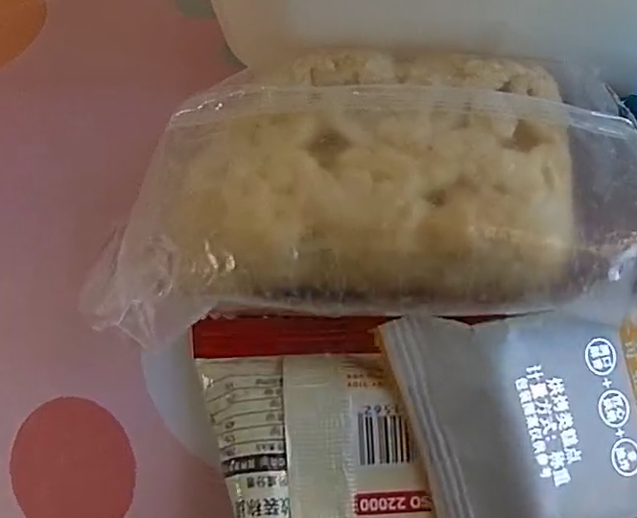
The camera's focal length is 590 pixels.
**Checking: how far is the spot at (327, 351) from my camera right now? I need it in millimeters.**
The depth is 114 mm.

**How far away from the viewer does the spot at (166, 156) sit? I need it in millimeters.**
Roughly 109 mm from the viewpoint.

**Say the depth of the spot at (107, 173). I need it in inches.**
I'd estimate 5.8 in.

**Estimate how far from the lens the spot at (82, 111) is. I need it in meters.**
About 0.153 m from the camera.

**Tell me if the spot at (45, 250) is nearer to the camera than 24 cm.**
yes

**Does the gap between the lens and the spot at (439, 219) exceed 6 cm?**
yes

